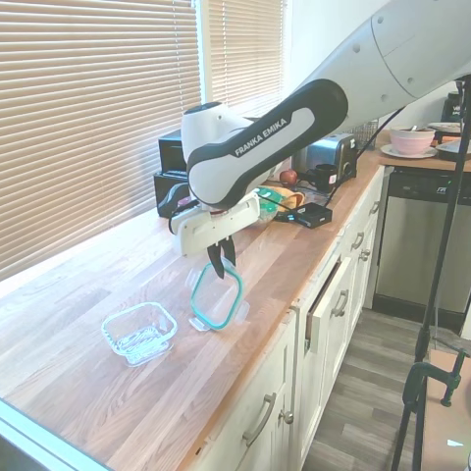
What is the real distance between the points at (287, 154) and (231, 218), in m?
0.287
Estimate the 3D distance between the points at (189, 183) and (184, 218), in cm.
13.2
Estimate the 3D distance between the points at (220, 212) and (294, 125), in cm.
28.3
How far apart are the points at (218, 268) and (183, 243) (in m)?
0.131
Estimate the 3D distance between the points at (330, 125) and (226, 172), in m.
0.148
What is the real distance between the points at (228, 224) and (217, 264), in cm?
9.2
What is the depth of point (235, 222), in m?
0.763
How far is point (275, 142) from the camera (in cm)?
47.9
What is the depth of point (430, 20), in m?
0.369
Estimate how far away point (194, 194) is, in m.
0.573
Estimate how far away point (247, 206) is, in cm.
77.4
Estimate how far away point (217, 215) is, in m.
0.715
